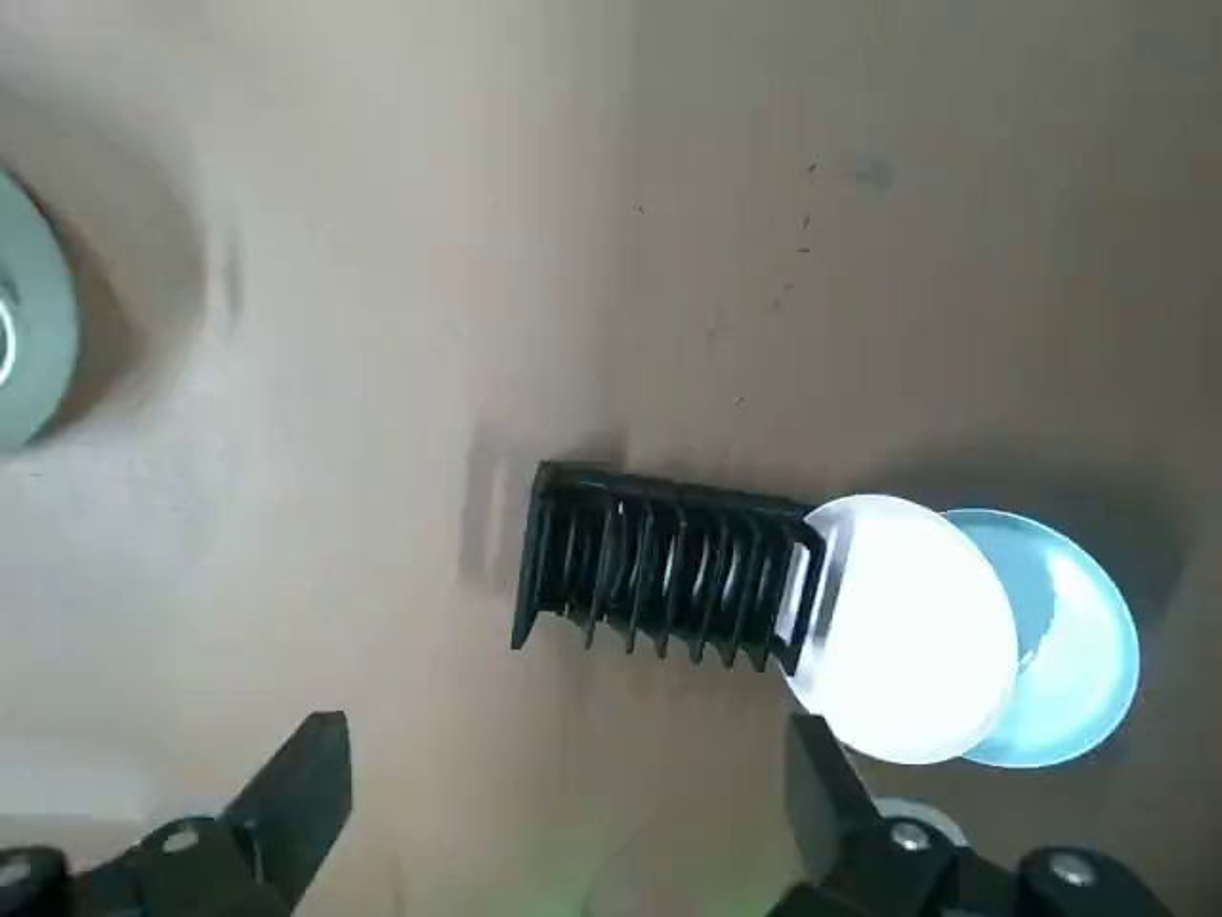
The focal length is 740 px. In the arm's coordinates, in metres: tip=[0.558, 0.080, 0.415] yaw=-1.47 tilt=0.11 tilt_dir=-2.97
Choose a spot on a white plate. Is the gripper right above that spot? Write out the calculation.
White plate: pixel (909, 658)
Going straight down, the gripper lands at: (599, 412)
Error right in the image: about 0.219 m
Error up in the image: about -0.165 m
Image right, in the arm's axes = (cos(yaw), sin(yaw)) = (cos(-1.47), sin(-1.47)) = (0.101, -0.995)
Image up, in the arm's axes = (-sin(yaw), cos(yaw)) = (0.995, 0.101)
Move = error right * image right + error up * image up = 0.219 * (0.101, -0.995) + (-0.165) * (0.995, 0.101) = (-0.142, -0.235) m
Goal = tip + move = (0.558, 0.080) + (-0.142, -0.235) = (0.416, -0.155) m
Length of the move = sqrt((-0.142)^2 + (-0.235)^2) = 0.275 m
Lined up (within 0.02 m)? 0.275 >= 0.02, so no
